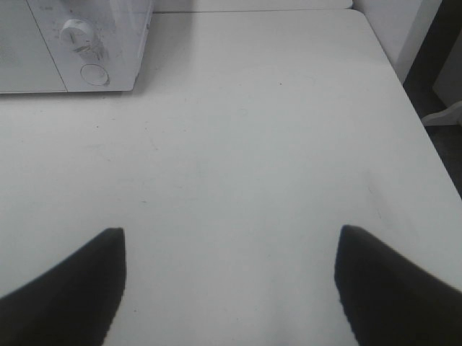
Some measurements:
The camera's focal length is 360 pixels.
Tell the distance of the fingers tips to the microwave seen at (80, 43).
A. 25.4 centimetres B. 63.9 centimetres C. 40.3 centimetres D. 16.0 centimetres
C
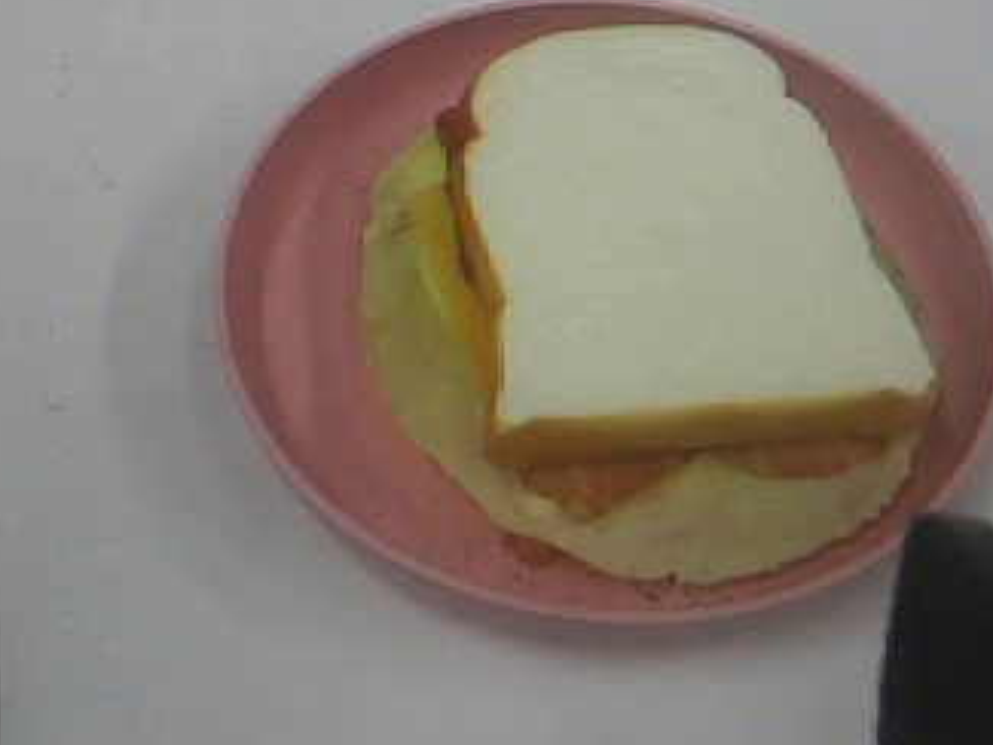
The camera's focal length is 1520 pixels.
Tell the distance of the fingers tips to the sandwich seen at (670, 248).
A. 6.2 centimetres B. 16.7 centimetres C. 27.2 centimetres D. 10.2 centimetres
C
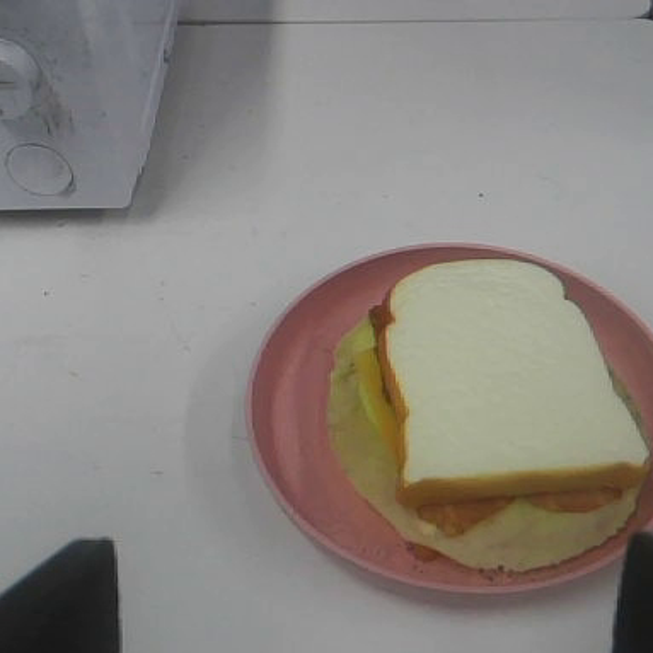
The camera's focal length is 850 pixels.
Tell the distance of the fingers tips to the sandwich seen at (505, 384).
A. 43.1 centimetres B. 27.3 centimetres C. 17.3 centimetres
B
